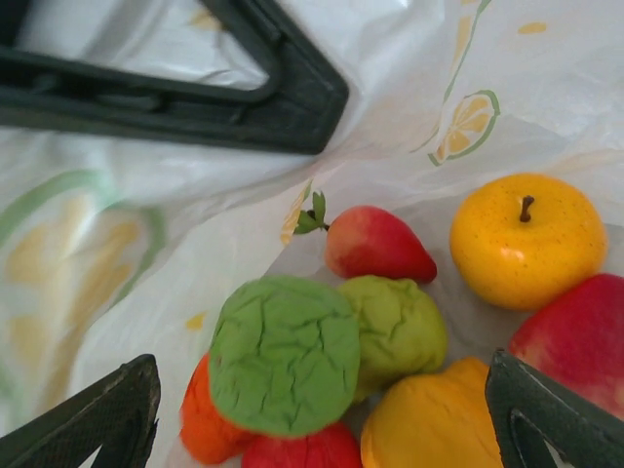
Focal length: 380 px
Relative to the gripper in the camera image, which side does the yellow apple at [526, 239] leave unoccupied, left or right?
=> left
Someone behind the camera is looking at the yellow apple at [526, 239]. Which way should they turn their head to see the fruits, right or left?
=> left
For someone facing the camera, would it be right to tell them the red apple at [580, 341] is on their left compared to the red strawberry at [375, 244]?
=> yes
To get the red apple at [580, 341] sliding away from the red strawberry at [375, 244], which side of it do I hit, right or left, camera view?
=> left
